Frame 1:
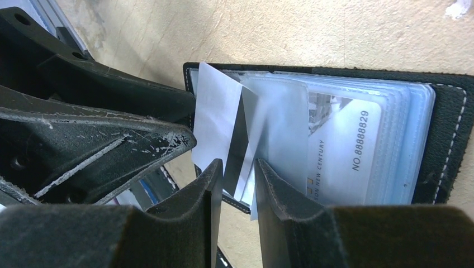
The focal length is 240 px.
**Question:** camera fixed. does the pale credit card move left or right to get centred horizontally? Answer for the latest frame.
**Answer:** left

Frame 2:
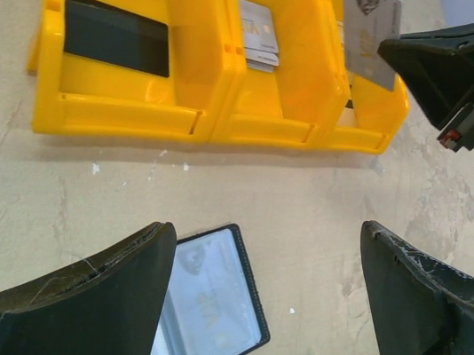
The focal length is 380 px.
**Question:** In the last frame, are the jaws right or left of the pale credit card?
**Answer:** left

